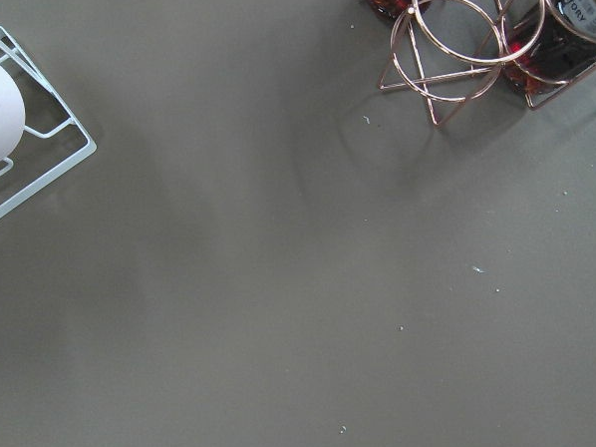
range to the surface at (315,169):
38.9 centimetres
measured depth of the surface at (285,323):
36.8 centimetres
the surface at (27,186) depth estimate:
37.0 centimetres
